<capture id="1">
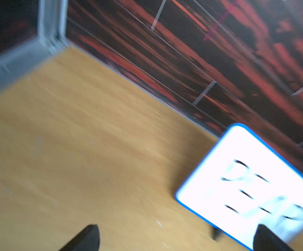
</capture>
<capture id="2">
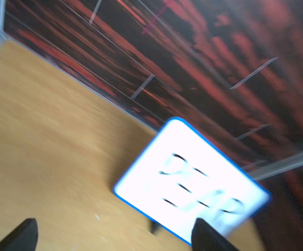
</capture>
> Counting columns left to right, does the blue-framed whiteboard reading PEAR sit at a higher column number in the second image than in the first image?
no
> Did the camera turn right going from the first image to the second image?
yes
